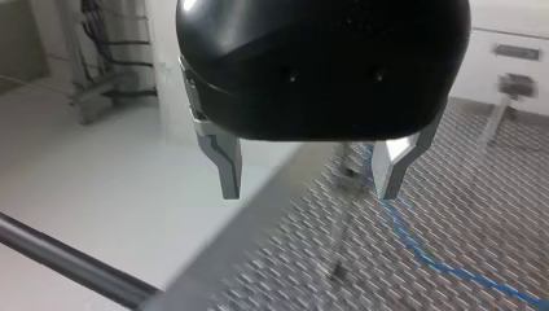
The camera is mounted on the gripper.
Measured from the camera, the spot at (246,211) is 0.46 m away.
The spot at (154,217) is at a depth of 1.50 m.
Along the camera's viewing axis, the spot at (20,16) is 2.22 m out.
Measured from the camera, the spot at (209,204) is 1.56 m away.
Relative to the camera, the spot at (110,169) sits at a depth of 1.74 m.
